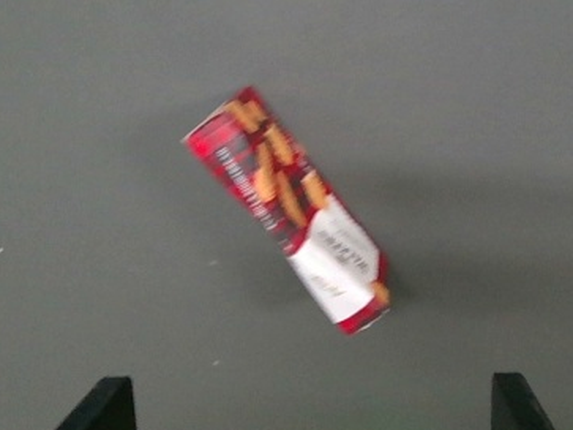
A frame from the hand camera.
distance from fingertips to the cookie box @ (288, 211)?
[1] 336 millimetres
[2] 603 millimetres
[3] 1080 millimetres
[4] 1935 millimetres
1

